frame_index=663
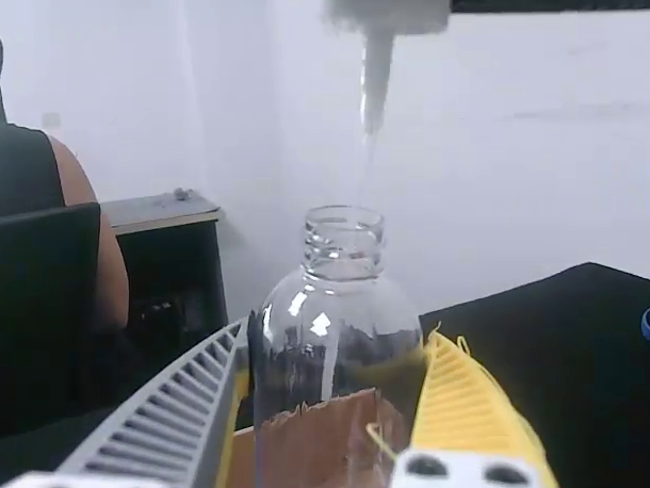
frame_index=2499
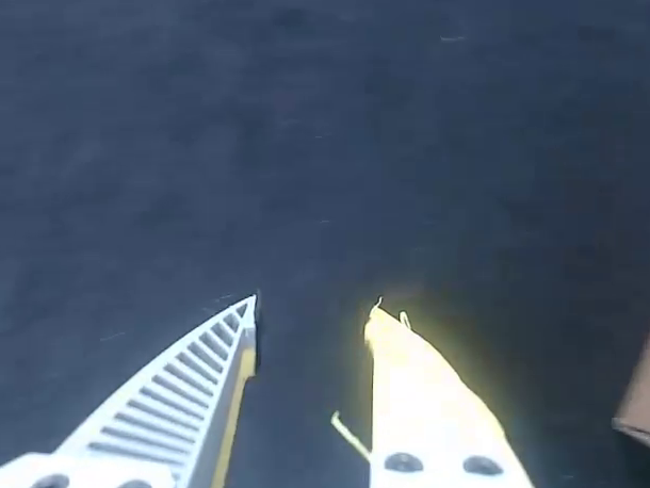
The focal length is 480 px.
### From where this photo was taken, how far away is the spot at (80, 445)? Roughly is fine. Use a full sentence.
In this image, the depth of the spot at (80, 445) is roughly 8 centimetres.

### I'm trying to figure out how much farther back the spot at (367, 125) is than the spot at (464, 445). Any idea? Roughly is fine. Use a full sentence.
The depth offset of the spot at (367, 125) relative to the spot at (464, 445) is 13 centimetres.

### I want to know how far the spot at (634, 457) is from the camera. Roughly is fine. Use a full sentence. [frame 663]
From where the picture was taken, the spot at (634, 457) is about 35 centimetres away.

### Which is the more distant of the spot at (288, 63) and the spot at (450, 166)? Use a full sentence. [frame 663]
Depth comparison of the spot at (288, 63) and the spot at (450, 166): the farther is the spot at (288, 63).

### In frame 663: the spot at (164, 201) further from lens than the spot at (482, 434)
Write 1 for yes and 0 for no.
1

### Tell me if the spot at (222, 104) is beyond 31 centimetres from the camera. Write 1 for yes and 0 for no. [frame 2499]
0

